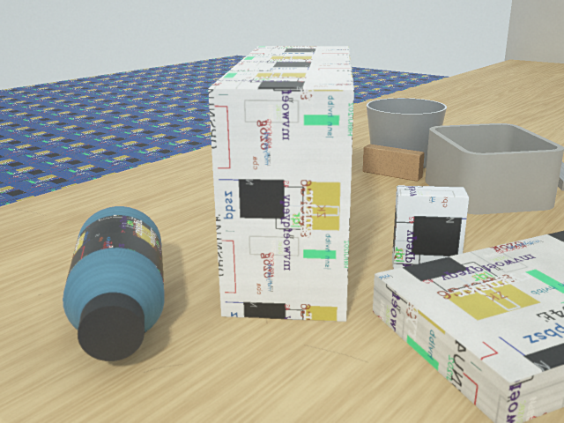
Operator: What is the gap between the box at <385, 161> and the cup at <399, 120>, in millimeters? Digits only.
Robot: 8
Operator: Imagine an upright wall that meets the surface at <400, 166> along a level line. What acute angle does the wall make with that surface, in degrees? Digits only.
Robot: 0
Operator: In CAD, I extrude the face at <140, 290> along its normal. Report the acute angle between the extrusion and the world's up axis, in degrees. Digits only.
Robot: 59
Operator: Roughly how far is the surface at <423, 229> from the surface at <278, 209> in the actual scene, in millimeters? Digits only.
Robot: 111
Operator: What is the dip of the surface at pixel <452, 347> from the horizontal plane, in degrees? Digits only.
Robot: 90
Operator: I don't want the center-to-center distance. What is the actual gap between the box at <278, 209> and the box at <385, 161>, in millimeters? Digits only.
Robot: 90
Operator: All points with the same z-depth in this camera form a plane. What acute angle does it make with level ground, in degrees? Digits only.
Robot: 68
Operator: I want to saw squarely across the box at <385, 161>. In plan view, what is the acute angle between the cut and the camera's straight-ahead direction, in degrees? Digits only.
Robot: 33
